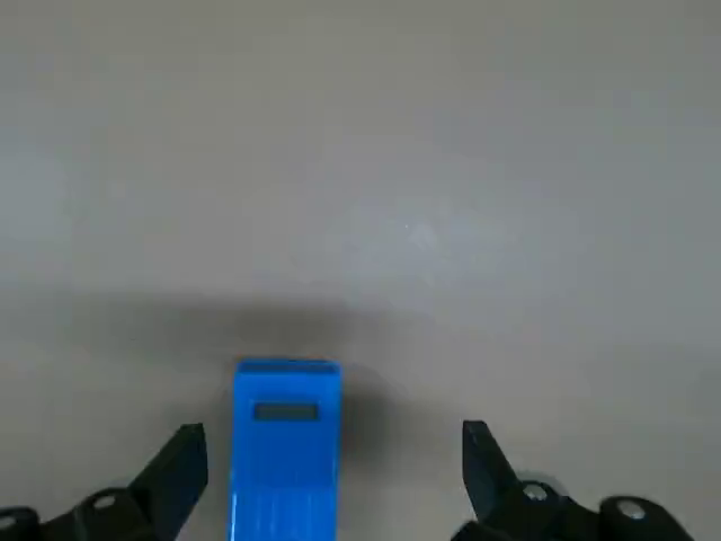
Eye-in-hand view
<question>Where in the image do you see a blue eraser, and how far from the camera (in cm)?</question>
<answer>(286,445), 21.0 cm</answer>
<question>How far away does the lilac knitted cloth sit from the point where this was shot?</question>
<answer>I don't see the lilac knitted cloth anywhere in the frame.</answer>
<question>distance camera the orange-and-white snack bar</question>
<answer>I can't see the orange-and-white snack bar here.</answer>
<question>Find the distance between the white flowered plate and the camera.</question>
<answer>I don't see a white flowered plate.</answer>
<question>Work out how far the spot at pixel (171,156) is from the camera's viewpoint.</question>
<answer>24.0 cm</answer>
